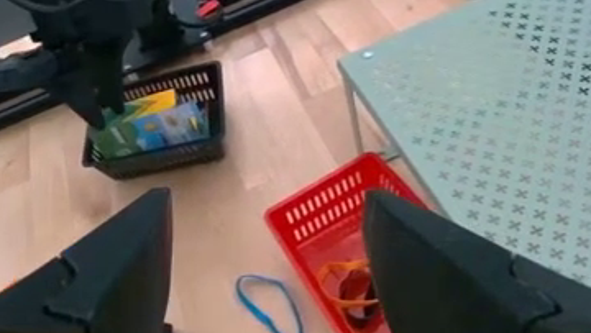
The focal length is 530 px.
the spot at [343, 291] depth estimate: 17.9 inches
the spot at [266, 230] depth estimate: 20.1 inches
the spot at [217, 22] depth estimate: 26.7 inches
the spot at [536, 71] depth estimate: 14.9 inches
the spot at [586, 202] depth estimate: 12.6 inches
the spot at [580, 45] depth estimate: 15.1 inches
